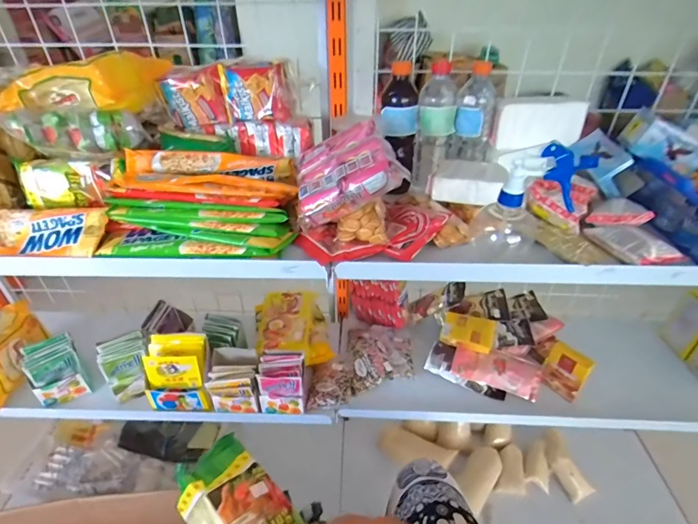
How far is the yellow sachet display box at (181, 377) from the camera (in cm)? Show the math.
Endpoints: (177, 333), (177, 411)
Physical size ≈ 14.8 cm
Size in pixels = 411 - 333 = 78 px
Focal length ≈ 400 px
Depth = focal length × physical size / size in pixels = 400 × 14.8 / 78 = 75.9 cm
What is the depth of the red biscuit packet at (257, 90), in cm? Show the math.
Endpoints: (222, 89), (292, 89)
Physical size ≈ 11.2 cm
Size in pixels = 292 - 222 = 70 px
Depth = focal length × physical size / size in pixels = 400 × 11.2 / 70 = 64.0 cm
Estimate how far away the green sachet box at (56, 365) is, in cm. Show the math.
Endpoints: (43, 340), (66, 402)
Physical size ≈ 13.0 cm
Size in pixels = √((66 - 43)² + (402 - 340)²) = 66 px
Depth = focal length × physical size / size in pixels = 400 × 13.0 / 66 = 78.8 cm
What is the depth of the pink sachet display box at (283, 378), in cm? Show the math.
Endpoints: (280, 350), (280, 414)
Physical size ≈ 12.0 cm
Size in pixels = 414 - 350 = 64 px
Depth = focal length × physical size / size in pixels = 400 × 12.0 / 64 = 75.0 cm
